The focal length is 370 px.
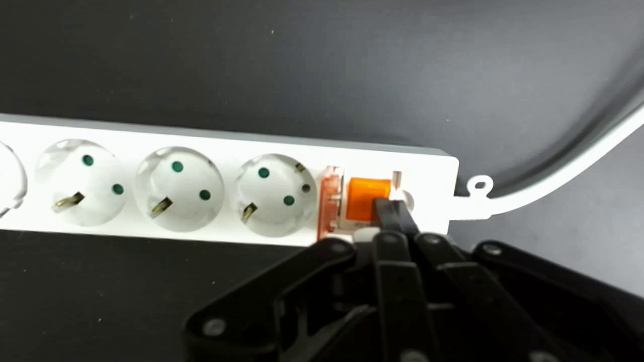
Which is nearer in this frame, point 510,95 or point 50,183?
point 50,183

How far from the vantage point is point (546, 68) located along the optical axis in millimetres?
205

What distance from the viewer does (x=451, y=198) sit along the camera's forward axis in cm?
17.7

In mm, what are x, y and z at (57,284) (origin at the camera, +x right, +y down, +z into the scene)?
(-156, 60, 217)

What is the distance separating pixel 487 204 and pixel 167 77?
0.607 feet

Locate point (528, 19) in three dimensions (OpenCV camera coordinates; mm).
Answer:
(110, -88, 199)

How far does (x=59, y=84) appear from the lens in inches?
7.62

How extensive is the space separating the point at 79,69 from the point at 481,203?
224mm

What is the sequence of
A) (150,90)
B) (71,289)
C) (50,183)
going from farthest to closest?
(71,289) > (150,90) > (50,183)

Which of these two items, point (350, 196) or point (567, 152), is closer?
point (350, 196)

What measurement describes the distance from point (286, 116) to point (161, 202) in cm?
7.8

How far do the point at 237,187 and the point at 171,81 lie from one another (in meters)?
0.07

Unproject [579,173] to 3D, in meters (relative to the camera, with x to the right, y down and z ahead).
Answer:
(0.152, -0.006, 0.220)

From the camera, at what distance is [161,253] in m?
0.22

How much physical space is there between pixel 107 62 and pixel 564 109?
251 mm

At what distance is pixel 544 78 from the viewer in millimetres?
206

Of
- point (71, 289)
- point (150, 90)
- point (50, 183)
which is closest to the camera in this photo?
point (50, 183)

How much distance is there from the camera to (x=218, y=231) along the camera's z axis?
18.2cm

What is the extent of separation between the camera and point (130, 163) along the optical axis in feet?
0.57

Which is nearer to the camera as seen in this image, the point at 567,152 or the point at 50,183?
the point at 50,183

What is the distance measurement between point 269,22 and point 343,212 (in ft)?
0.35

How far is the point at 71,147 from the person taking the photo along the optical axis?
17.0 cm

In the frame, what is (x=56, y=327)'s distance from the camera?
0.22 metres
